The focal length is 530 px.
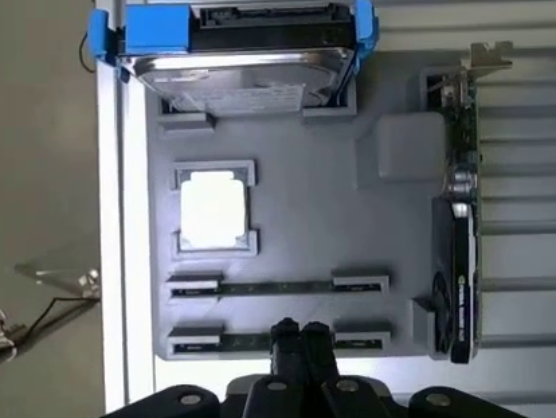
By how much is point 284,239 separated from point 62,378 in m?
1.115

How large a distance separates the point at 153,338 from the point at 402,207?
0.631 feet

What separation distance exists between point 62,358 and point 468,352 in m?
1.187

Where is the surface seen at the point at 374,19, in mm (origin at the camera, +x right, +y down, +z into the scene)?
(36, -72, 200)

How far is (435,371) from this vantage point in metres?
0.370

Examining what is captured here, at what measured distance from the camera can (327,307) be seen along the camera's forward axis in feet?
1.159

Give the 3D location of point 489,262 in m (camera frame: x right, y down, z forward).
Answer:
(0.145, 0.037, 0.366)

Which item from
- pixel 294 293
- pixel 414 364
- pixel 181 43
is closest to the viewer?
pixel 181 43

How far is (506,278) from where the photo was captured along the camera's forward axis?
0.366 m

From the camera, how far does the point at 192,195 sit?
34.3 centimetres

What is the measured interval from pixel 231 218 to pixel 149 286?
8.1cm

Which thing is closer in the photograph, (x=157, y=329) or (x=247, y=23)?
(x=247, y=23)

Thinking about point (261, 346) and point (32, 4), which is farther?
point (32, 4)

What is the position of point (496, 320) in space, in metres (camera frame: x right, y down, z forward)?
(0.149, 0.076, 0.368)

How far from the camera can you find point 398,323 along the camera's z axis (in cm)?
35.3

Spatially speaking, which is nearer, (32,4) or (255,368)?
(255,368)

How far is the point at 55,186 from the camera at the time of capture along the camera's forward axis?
1261mm

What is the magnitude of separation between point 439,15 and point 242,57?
0.206 metres

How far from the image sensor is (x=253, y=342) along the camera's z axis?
35.2 centimetres

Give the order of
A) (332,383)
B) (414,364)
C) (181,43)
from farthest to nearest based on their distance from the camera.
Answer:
(414,364)
(181,43)
(332,383)

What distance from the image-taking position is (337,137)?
1.155 ft

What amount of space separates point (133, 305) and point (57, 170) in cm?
100.2

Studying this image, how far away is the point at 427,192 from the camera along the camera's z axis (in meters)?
0.349
